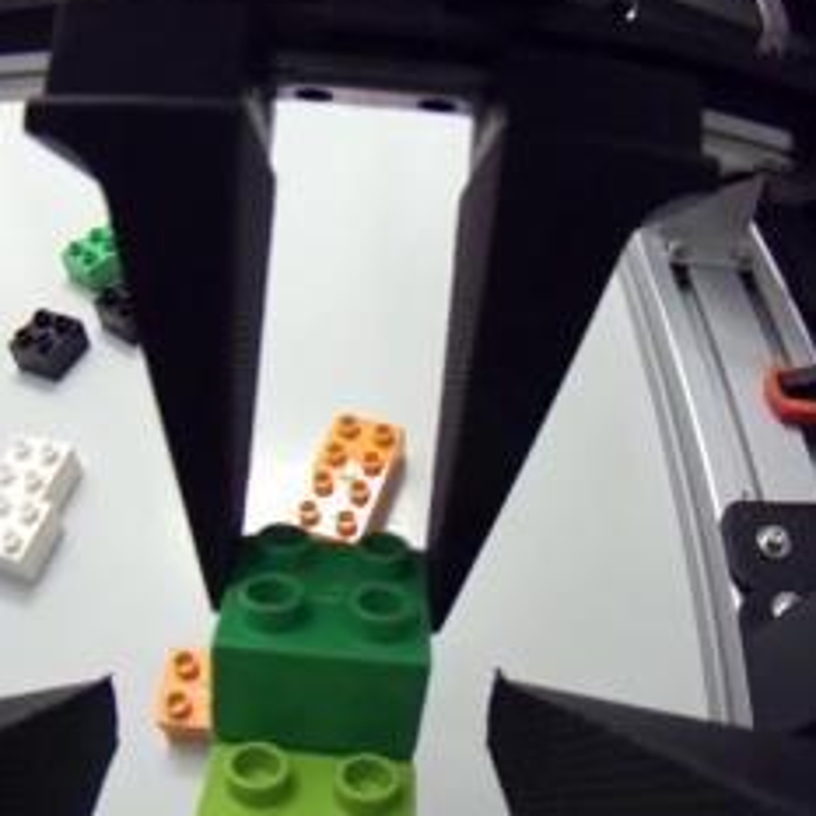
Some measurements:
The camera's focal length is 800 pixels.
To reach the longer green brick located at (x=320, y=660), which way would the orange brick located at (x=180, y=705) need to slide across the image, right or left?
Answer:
right
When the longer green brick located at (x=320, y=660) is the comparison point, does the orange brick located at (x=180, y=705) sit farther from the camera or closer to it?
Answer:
farther
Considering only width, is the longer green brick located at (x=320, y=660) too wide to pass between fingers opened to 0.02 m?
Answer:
yes
